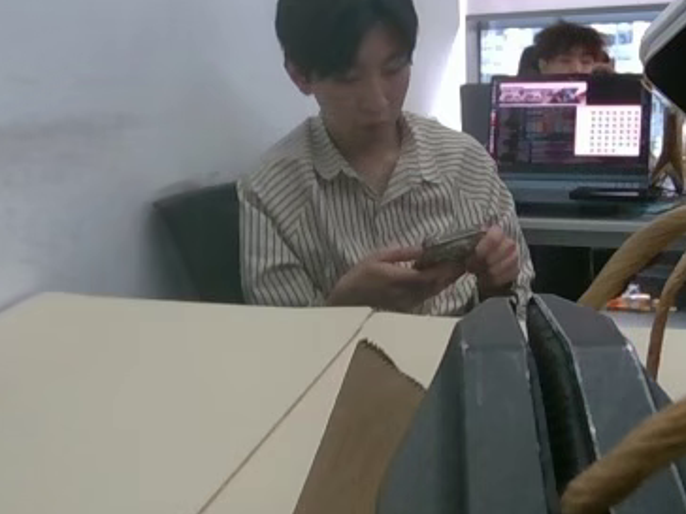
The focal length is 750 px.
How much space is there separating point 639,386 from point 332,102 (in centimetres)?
94.7

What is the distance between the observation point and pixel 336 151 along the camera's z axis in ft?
3.406

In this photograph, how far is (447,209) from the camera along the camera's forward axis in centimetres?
106.4

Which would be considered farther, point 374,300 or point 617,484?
point 374,300

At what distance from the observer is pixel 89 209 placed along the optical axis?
1.061 m

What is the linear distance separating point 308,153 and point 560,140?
589 mm

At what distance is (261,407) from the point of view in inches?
23.28

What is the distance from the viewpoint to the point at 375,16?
0.940 m

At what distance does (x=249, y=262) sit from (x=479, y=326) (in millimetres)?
973

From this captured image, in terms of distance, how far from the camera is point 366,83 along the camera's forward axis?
96.2 cm

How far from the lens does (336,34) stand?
0.938 metres

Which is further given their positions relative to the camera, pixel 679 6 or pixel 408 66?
pixel 408 66

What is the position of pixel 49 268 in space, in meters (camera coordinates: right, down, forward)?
(-0.368, 0.015, 0.998)

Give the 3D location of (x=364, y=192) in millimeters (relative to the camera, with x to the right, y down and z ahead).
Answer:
(31, -88, 1042)

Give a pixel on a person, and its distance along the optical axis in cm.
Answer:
(374, 189), 104.1 cm

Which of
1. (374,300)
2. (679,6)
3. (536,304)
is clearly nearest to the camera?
(536,304)

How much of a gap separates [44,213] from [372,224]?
41.6 cm

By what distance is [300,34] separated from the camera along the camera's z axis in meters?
0.955
